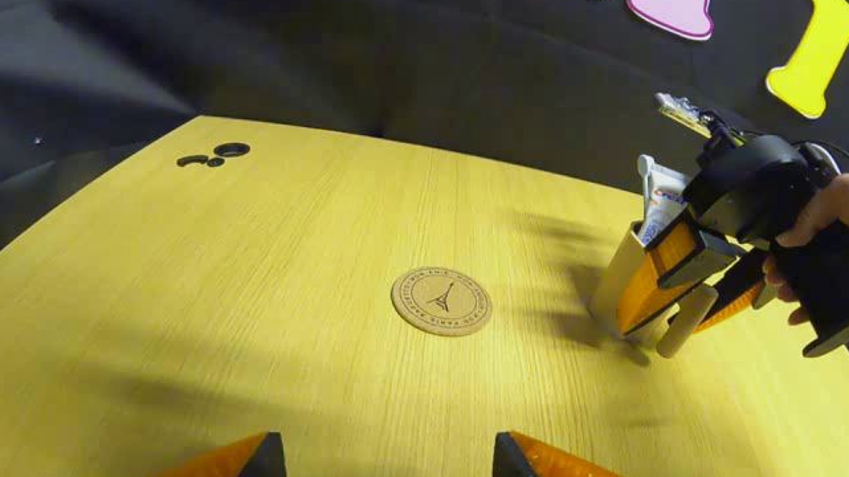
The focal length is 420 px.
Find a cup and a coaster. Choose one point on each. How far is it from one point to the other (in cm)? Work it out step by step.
Cup: pixel (617, 277), depth ≈ 35.7 cm
Coaster: pixel (441, 300), depth ≈ 37.2 cm
Offset across the image ≈ 16.8 cm
Depth offset = 37.2 - 35.7 = 1.5 cm
Total distance = √(offset across the image² + depth offset²) = √(16.8² + 1.5²) = 16.9 cm
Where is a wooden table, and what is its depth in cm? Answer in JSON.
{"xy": [212, 325], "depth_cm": 30.7}
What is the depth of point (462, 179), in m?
0.591
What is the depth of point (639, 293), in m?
0.300
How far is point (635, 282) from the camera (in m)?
0.312
